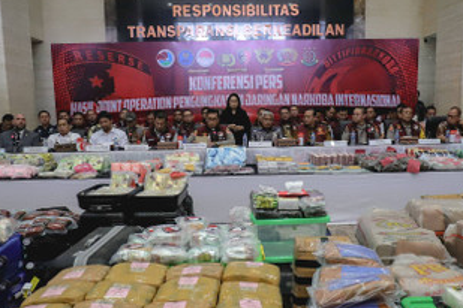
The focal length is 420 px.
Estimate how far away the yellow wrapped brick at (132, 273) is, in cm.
196.5
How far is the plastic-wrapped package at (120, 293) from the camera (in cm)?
177.4
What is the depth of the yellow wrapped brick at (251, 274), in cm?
192.0
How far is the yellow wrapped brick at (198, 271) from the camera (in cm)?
197.1
